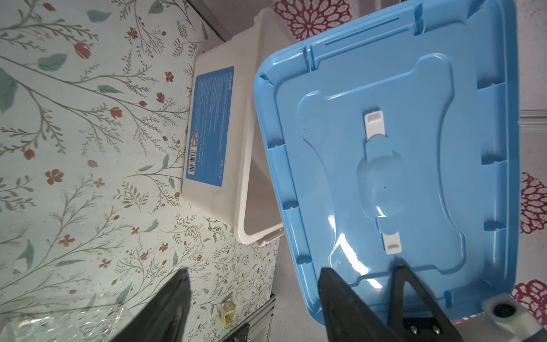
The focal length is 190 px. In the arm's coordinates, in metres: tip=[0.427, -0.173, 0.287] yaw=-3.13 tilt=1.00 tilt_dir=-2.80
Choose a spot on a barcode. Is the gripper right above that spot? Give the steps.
Barcode: at (192, 148)
Going straight down, the gripper lands at: (76, 188)
Gap right in the picture ≈ 0.160 m
Gap up in the picture ≈ 0.037 m
Picture right, in the arm's axes = (cos(yaw), sin(yaw)) = (cos(-3.13), sin(-3.13)) = (-1.000, -0.012)
Picture up, in the arm's axes = (-sin(yaw), cos(yaw)) = (0.012, -1.000)
Move = gap right × picture right + gap up × picture up = 0.160 × (-1.000, -0.012) + 0.037 × (0.012, -1.000) = (-0.160, -0.039) m
New position = tip + move = (0.427, -0.173) + (-0.160, -0.039) = (0.267, -0.212) m
Distance to move = √((-0.160)² + (-0.039)²) = 0.165 m
Lined up (within 0.02 m)? 0.165 ≥ 0.02, so no
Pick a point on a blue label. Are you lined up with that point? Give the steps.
Blue label: at (208, 137)
Going straight down, the gripper lands at: (76, 188)
Gap right in the picture ≈ 0.164 m
Gap up in the picture ≈ 0.058 m
Picture right, in the arm's axes = (cos(yaw), sin(yaw)) = (cos(-3.13), sin(-3.13)) = (-1.000, -0.012)
Picture up, in the arm's axes = (-sin(yaw), cos(yaw)) = (0.012, -1.000)
Move = gap right × picture right + gap up × picture up = 0.164 × (-1.000, -0.012) + 0.058 × (0.012, -1.000) = (-0.163, -0.060) m
New position = tip + move = (0.427, -0.173) + (-0.163, -0.060) = (0.264, -0.233) m
Distance to move = √((-0.163)² + (-0.060)²) = 0.174 m
Lined up (within 0.02 m)? 0.174 ≥ 0.02, so no
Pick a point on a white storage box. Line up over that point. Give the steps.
White storage box: at (226, 184)
Going straight down, the gripper lands at: (76, 188)
Gap right in the picture ≈ 0.146 m
Gap up in the picture ≈ -0.009 m (measured parallel to the ground, though from here the point appears above the landing spot)
Picture right, in the arm's axes = (cos(yaw), sin(yaw)) = (cos(-3.13), sin(-3.13)) = (-1.000, -0.012)
Picture up, in the arm's axes = (-sin(yaw), cos(yaw)) = (0.012, -1.000)
Move = gap right × picture right + gap up × picture up = 0.146 × (-1.000, -0.012) + (-0.009) × (0.012, -1.000) = (-0.146, 0.007) m
New position = tip + move = (0.427, -0.173) + (-0.146, 0.007) = (0.281, -0.166) m
Distance to move = √((-0.146)² + 0.007²) = 0.146 m
Lined up before moving (within 0.02 m)? 0.146 ≥ 0.02, so no
